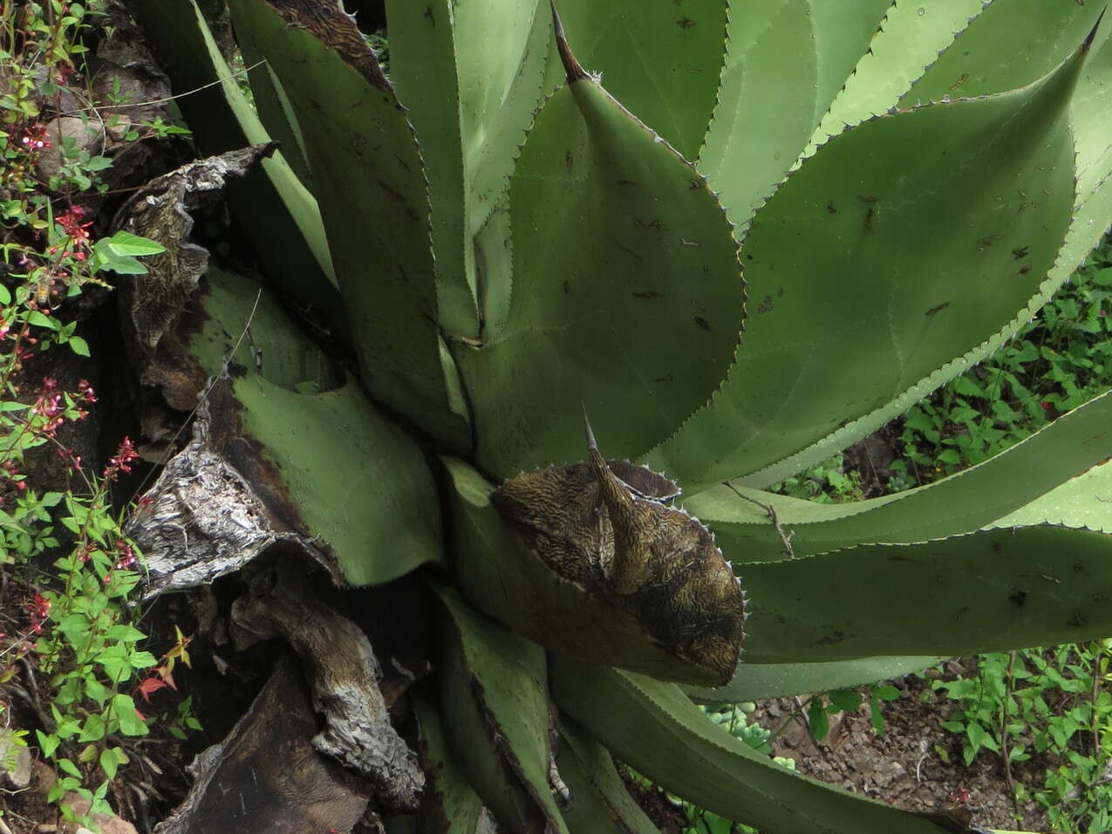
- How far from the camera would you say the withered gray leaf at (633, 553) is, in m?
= 2.11
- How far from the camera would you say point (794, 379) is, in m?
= 2.38
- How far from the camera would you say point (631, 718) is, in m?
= 2.60
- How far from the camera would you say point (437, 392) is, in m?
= 2.52
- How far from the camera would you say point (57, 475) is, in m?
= 2.31
